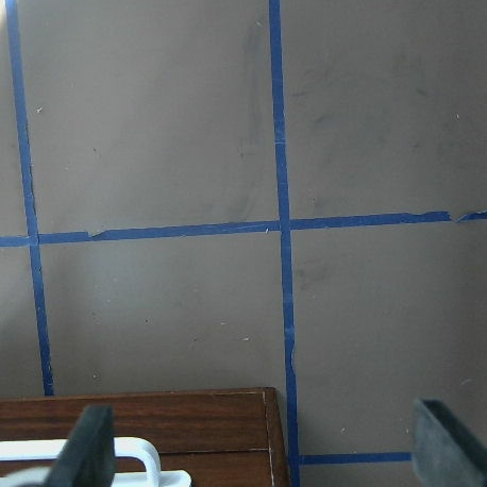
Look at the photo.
Query: Which gripper-frame move puts the fingers right at the white handle at [139, 449]? Don't use digits.
Result: left: seven centimetres, down: ten centimetres, forward: fifteen centimetres
